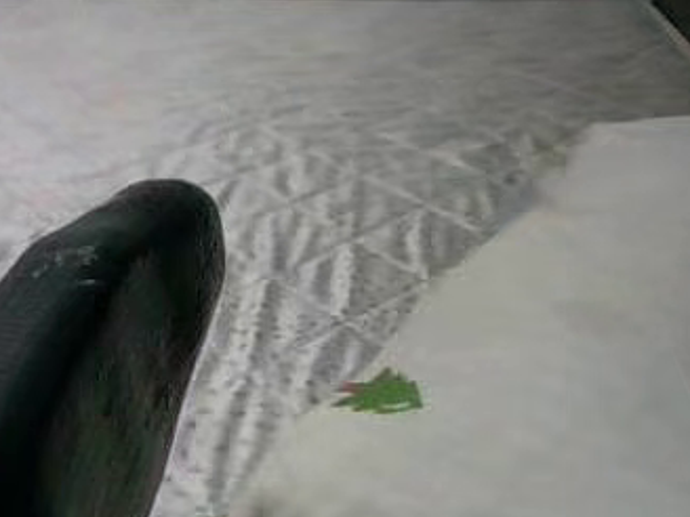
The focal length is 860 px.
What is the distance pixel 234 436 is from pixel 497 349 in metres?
0.23

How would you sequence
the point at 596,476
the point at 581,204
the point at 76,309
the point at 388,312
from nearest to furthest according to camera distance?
the point at 76,309 → the point at 596,476 → the point at 581,204 → the point at 388,312

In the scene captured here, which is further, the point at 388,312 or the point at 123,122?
the point at 123,122

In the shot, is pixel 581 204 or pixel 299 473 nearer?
pixel 299 473

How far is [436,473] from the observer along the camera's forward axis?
1.336ft

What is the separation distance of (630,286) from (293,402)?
0.27m

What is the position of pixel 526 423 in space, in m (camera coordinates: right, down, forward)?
(0.087, 0.078, 0.409)

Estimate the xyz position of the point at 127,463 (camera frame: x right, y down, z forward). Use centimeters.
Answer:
(-1.9, 1.8, 8.2)

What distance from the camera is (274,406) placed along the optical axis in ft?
2.07

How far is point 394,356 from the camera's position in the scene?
482 mm

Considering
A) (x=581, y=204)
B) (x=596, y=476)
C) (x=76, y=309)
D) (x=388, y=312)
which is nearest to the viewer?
(x=76, y=309)

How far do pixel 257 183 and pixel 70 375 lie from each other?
0.84m

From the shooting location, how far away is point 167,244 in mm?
90

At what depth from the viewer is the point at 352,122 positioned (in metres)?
1.02

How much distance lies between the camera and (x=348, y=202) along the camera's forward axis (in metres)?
0.87

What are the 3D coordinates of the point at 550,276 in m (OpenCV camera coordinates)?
(0.120, 0.010, 0.496)

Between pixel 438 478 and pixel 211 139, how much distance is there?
66.5 cm

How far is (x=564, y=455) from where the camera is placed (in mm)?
392

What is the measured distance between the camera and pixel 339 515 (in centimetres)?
42.0

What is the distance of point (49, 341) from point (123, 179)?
88.4cm

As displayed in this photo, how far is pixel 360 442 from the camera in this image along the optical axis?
433 millimetres

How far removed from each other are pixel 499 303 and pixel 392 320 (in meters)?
0.23
